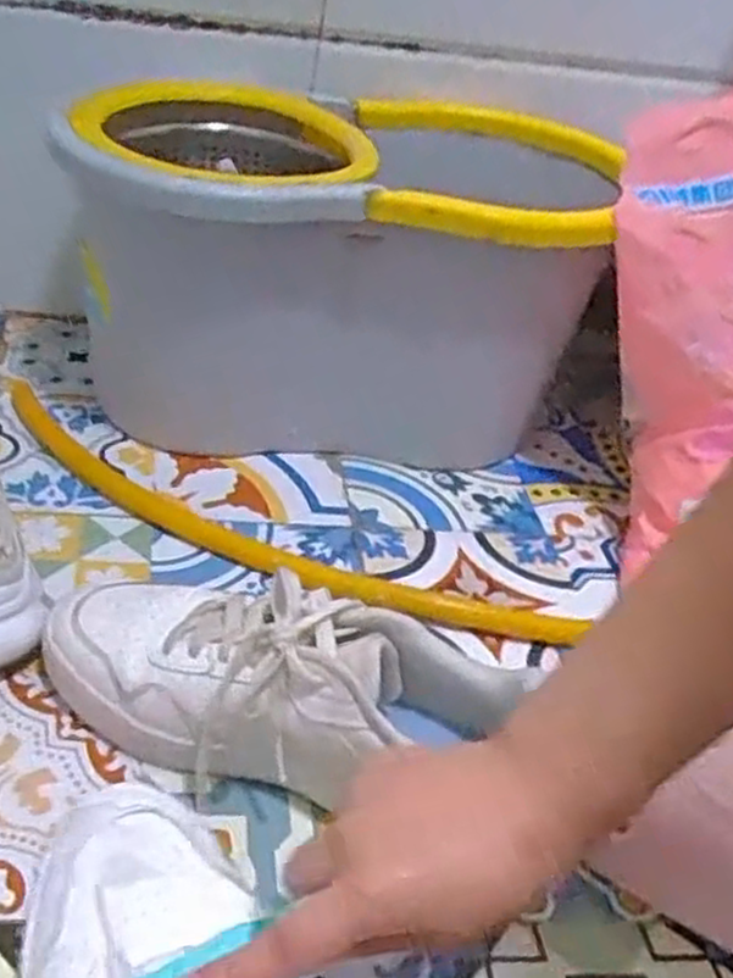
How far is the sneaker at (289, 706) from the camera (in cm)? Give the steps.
Edges: (50, 616), (495, 731)
Actual size across the line of sight ≈ 24.7 cm
Size in the image = √((495 - 50)² + (731 - 616)²) = 460 px
Focal length ≈ 920 px
Distance from the camera = focal length × actual size / size in the image = 920 × 24.7 / 460 = 49.4 cm
